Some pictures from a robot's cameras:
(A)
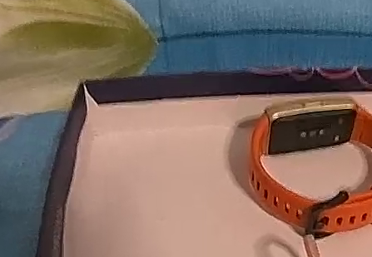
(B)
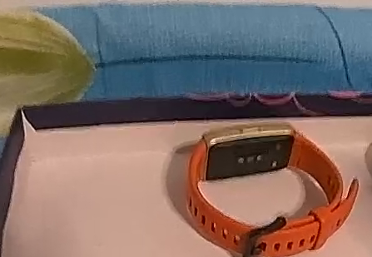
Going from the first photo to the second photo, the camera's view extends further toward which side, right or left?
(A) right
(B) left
A
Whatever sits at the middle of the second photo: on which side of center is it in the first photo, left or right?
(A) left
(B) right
B
